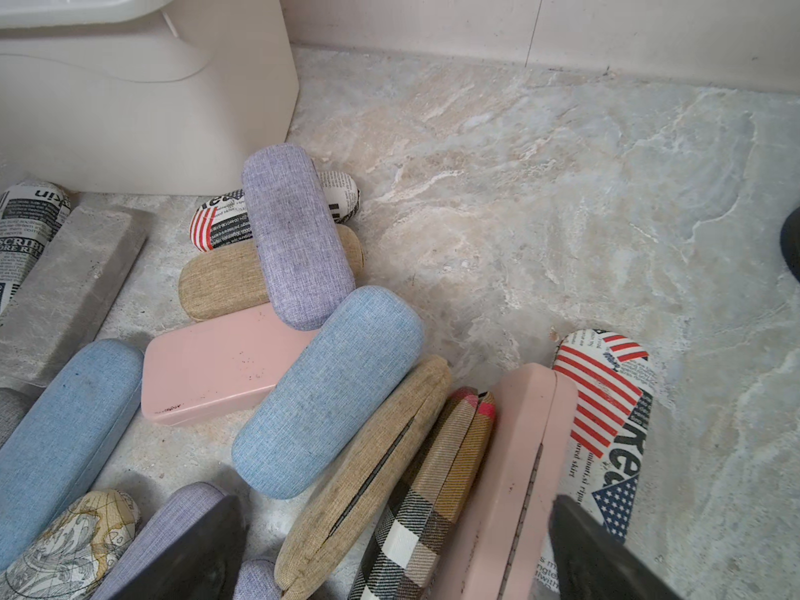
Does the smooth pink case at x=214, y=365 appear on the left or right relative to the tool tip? left
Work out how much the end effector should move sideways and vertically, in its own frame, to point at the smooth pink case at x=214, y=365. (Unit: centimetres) left: 14 centimetres; down: 6 centimetres
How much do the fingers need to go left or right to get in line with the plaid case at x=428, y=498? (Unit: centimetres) right: 2 centimetres
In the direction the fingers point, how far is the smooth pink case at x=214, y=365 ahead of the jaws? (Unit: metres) ~0.16 metres
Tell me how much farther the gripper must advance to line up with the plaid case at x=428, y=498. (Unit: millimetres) ~62 millimetres
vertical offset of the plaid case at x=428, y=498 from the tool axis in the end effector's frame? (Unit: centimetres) down: 8 centimetres
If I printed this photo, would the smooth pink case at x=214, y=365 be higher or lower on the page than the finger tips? higher
